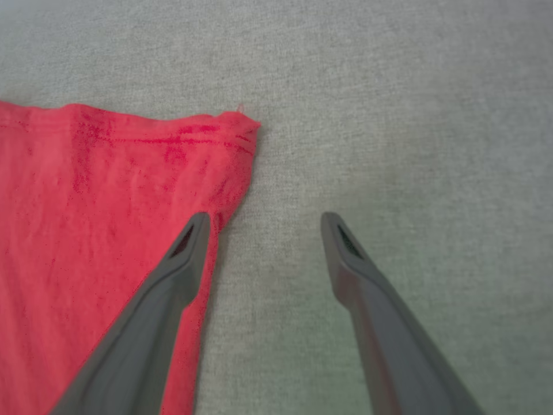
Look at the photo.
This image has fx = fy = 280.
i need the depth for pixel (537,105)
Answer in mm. 135 millimeters, roughly.
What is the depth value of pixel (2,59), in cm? It's roughly 20.0 centimeters from the lens.
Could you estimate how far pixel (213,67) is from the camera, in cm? Estimated at 16.2 centimeters.
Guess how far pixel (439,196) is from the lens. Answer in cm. Approximately 12.9 centimeters.
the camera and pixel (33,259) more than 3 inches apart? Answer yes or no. yes
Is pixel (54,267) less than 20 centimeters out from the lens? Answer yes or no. yes
